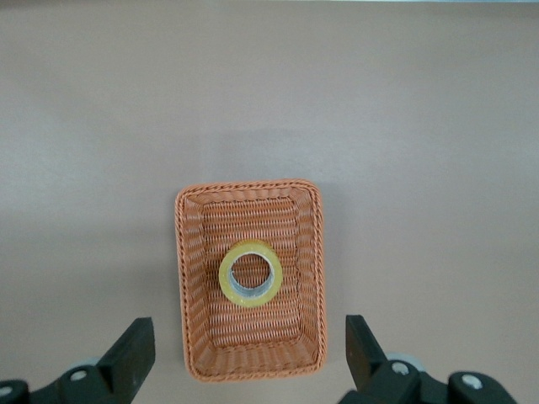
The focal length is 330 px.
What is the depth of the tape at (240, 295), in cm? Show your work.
Physical size ≈ 11.7 cm
Edge pixels: (250, 239), (250, 306)
Apparent size = 306 - 239 = 67 px
Depth = focal length * physical size / apparent size = 330 * 11.7 / 67 = 57.6 cm
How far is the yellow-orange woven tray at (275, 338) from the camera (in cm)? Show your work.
Physical size ≈ 34.1 cm
Edge pixels: (247, 183), (257, 378)
Apparent size = sqrt((257 - 247)^2 + (378 - 183)^2) = 195 px
Depth = focal length * physical size / apparent size = 330 * 34.1 / 195 = 57.7 cm
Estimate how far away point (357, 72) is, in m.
0.59
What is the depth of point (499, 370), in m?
0.64
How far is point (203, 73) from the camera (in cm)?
58.5
